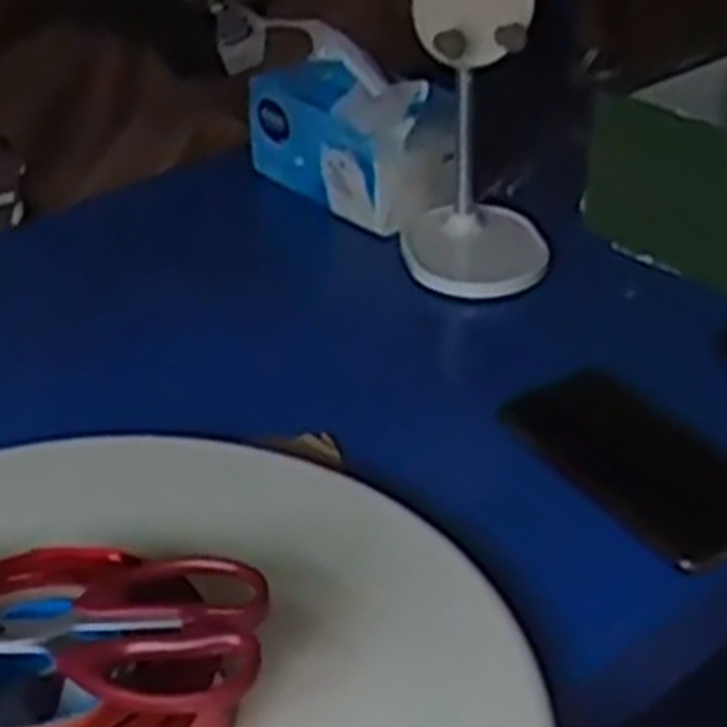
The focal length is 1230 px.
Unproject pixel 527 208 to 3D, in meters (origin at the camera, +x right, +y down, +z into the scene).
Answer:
(0.124, -0.116, 0.952)

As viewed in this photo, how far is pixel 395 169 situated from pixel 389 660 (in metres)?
0.487

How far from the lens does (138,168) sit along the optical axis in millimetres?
1262

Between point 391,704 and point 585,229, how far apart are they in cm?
48.9

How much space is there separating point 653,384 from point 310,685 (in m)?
0.402

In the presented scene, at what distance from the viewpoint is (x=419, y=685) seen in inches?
20.27

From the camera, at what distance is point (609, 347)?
0.833 m

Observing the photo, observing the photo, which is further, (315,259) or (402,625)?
(315,259)

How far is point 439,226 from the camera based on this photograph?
92.9 cm

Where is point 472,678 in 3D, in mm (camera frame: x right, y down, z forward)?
(47, 135, 516)

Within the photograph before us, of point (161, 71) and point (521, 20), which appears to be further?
point (161, 71)

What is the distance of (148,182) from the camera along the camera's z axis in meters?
1.246

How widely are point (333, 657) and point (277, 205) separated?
22.14 inches

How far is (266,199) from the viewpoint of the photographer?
3.437ft

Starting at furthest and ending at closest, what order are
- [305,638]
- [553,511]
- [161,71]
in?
[161,71] > [553,511] > [305,638]

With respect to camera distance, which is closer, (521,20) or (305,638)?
(305,638)

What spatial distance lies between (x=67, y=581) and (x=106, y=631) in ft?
0.165

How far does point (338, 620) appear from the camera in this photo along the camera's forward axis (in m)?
0.557

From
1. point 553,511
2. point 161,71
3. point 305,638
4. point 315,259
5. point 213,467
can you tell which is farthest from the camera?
point 161,71

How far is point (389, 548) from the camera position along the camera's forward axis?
0.588 m

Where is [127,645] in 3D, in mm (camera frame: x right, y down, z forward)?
(-91, 109, 464)

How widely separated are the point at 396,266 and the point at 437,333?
0.194 ft

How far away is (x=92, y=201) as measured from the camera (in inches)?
50.12
